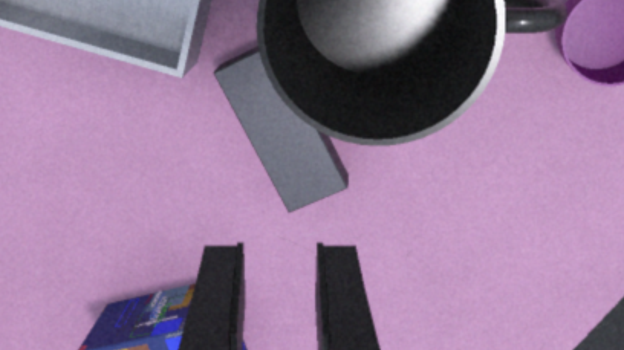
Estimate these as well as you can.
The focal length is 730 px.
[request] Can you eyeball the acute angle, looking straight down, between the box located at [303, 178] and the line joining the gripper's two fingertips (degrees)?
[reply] Around 63 degrees
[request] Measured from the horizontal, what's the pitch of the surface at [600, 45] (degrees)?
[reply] Around 0 degrees
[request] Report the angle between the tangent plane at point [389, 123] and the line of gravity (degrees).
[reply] Around 1 degree
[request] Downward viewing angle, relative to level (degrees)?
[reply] Around 68 degrees
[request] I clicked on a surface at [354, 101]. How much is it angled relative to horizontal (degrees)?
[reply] Around 88 degrees
